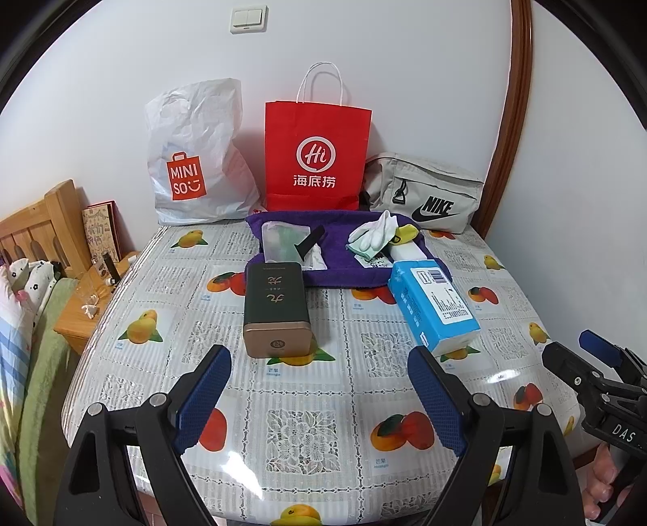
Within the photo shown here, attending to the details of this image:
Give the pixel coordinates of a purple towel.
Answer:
[343, 267]

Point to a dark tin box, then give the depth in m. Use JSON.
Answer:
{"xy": [277, 308], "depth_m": 0.295}

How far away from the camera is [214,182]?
0.443 m

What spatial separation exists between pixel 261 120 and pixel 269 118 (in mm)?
119

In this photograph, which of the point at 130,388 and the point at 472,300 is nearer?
the point at 130,388

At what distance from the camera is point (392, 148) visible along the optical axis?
0.609 meters

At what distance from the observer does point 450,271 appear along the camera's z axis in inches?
19.35

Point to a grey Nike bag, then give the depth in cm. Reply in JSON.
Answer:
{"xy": [429, 194], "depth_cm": 55.2}

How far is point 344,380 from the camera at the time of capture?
29.7 centimetres

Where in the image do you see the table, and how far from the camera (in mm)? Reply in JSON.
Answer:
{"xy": [299, 428], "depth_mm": 244}

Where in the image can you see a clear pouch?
(283, 243)

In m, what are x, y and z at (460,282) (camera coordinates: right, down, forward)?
(0.301, 0.003, 0.471)

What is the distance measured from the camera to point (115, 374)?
243mm

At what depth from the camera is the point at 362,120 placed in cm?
45.0

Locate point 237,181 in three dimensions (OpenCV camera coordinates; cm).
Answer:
(-17.6, -21.3, 48.1)

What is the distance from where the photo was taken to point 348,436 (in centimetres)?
24.1

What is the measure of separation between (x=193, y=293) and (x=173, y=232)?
8.69 inches

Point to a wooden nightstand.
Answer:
(81, 308)

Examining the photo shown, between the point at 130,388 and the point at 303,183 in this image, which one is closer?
the point at 130,388

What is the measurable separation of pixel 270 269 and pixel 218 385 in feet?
0.848

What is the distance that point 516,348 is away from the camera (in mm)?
343

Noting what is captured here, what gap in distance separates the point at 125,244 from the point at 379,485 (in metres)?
0.991
